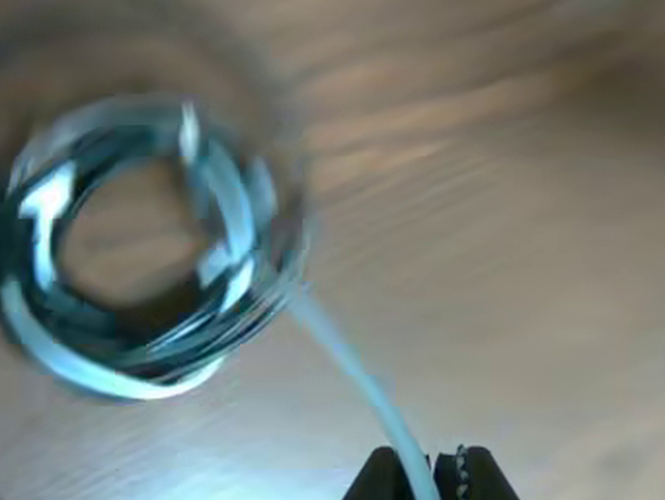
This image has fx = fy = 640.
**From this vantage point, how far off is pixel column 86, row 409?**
25.2 cm.

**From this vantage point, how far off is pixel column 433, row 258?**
29.6 cm.

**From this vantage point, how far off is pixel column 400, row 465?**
8.6 cm.

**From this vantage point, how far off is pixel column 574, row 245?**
31.8 cm.

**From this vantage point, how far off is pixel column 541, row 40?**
32.7 cm.

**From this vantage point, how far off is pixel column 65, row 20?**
26.8 cm.

